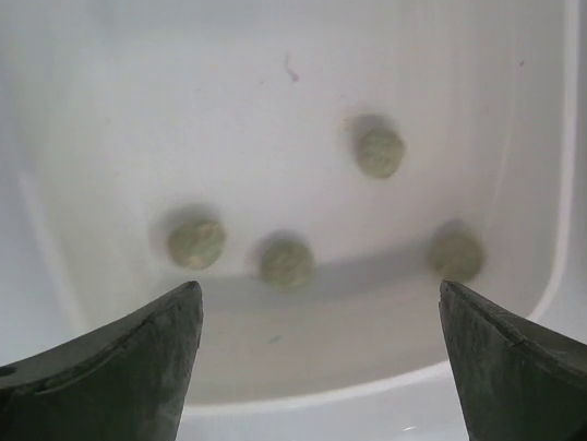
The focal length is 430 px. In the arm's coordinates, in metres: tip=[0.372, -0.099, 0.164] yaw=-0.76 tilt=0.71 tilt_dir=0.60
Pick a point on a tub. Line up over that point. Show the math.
Tub: pixel (300, 391)
Going straight down, the gripper lands at: (284, 227)
Offset right in the picture ≈ 0.000 m
Offset up in the picture ≈ -0.083 m
Picture right, in the arm's axes = (cos(yaw), sin(yaw)) = (cos(-0.76), sin(-0.76)) = (0.725, -0.689)
Picture up, in the arm's axes = (-sin(yaw), cos(yaw)) = (0.689, 0.725)
Move = offset right × picture right + offset up × picture up = 0.000 × (0.725, -0.689) + (-0.083) × (0.689, 0.725) = (-0.057, -0.060) m
Goal = tip + move = (0.372, -0.099) + (-0.057, -0.060) = (0.315, -0.159) m
Length of the move = √((-0.057)² + (-0.060)²) = 0.083 m
Lined up to begin with (within 0.02 m)? 0.083 ≥ 0.02, so no
